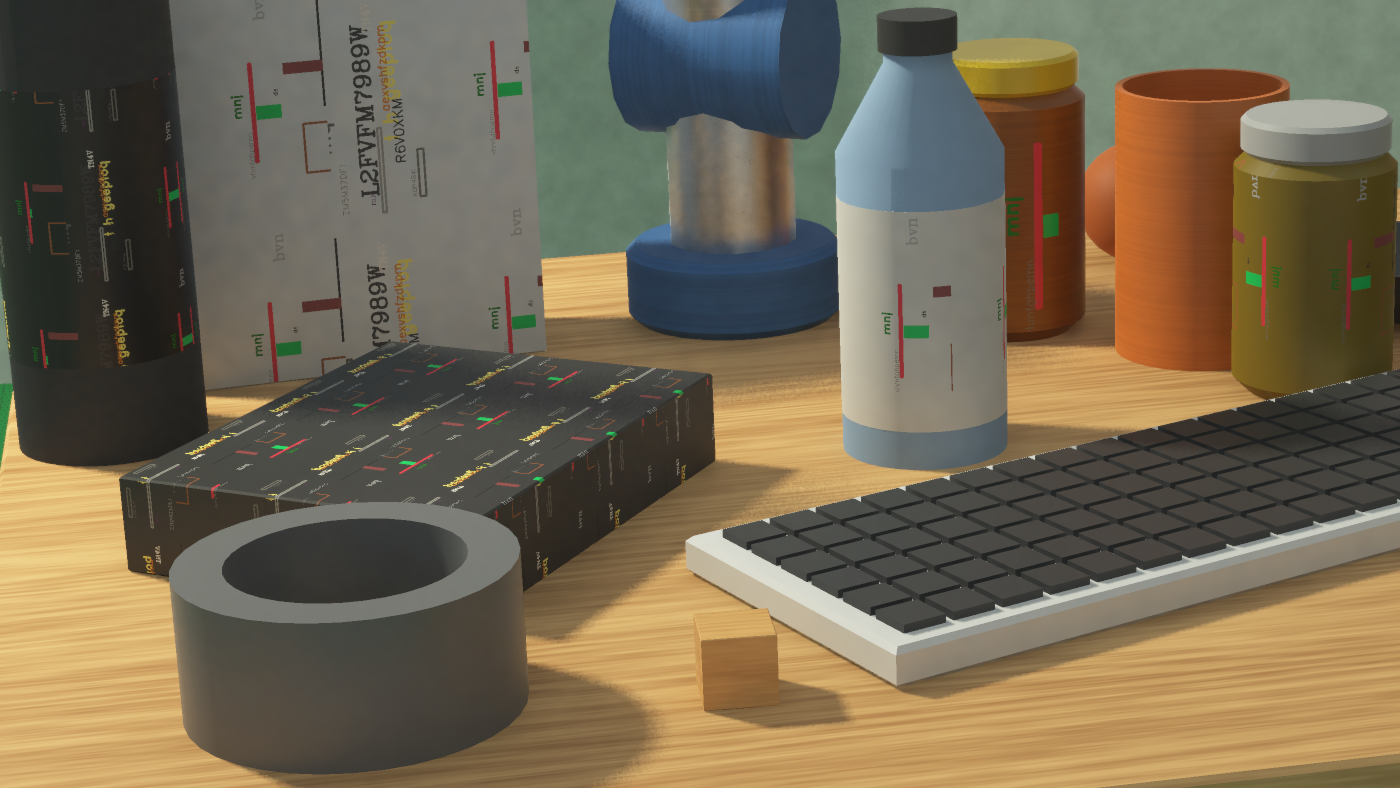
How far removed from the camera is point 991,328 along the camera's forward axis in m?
1.13

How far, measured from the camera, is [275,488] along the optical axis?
3.395 feet

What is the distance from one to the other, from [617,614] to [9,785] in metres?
0.21

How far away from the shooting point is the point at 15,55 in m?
1.14

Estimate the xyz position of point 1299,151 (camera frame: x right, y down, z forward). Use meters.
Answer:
(0.233, -0.094, 1.163)

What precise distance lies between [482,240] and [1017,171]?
0.758 feet

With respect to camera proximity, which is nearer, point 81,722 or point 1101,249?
point 81,722

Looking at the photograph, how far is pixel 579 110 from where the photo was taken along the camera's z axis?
177.23 inches

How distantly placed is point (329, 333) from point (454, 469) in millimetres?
254

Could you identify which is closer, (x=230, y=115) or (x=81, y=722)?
(x=81, y=722)

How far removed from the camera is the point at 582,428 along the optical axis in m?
1.09

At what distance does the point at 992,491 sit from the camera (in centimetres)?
105.9

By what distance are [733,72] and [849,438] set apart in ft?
0.68

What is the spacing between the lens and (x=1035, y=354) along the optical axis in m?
1.28

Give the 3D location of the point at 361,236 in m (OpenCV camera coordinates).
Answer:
(-0.144, -0.067, 1.276)

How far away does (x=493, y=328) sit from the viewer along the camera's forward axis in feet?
4.28
